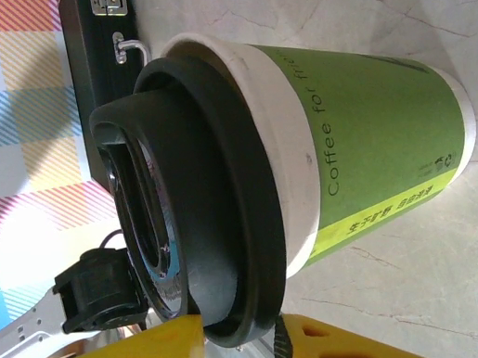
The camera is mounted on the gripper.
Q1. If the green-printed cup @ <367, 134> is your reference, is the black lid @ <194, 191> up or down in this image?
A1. Down

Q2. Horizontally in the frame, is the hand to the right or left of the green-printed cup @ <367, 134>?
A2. Left

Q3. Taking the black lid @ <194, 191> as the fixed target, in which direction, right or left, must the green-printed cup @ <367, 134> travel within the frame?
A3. Left

